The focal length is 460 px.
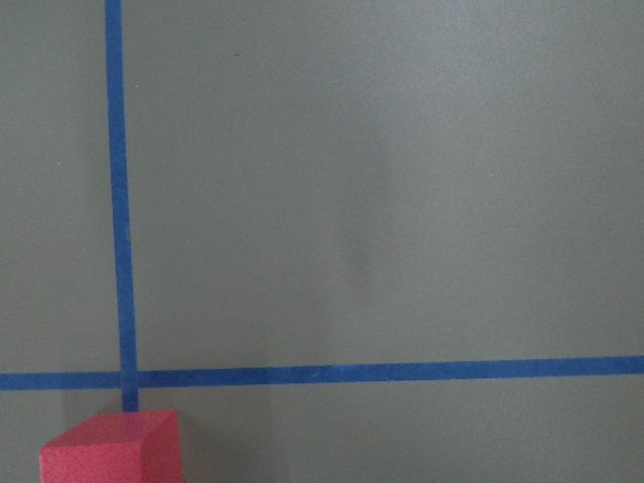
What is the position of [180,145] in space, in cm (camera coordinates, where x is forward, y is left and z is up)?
(27.3, 8.3, 5.5)

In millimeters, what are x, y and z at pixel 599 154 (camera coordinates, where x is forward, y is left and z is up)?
(257, -154, 47)

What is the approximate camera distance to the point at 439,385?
261 millimetres

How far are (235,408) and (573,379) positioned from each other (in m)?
0.190

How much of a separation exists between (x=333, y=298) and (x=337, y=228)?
1.57 inches

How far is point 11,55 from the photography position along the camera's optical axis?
0.920ft

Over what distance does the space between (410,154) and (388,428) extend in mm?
156

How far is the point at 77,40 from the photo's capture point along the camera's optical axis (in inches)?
10.93

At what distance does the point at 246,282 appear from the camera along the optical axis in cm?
26.9

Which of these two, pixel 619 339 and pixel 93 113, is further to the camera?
pixel 93 113

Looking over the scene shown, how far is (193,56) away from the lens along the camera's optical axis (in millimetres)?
273

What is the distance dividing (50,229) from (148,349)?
0.093 meters

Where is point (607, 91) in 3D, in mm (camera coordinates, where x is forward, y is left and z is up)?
(257, -158, 83)

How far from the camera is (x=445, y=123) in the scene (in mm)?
263

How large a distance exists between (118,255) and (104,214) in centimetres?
2.5

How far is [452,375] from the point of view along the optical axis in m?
0.260

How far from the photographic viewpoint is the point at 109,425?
0.251 meters

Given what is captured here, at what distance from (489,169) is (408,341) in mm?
107

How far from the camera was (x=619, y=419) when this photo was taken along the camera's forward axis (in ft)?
0.834

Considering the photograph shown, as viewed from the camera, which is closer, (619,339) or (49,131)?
(619,339)
